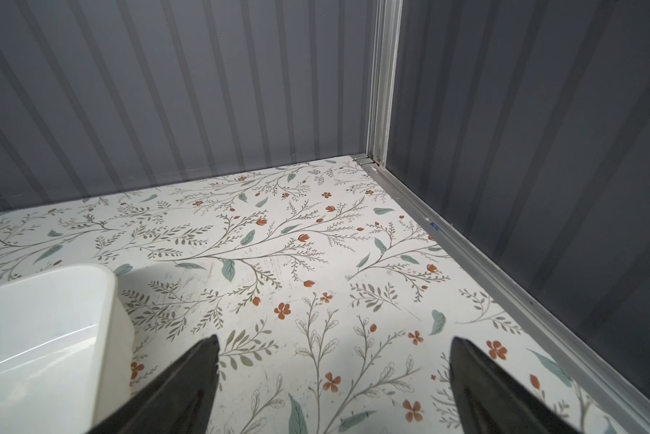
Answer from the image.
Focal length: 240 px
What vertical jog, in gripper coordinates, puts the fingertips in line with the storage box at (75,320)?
9.7 cm down.
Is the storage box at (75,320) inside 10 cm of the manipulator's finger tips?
No.
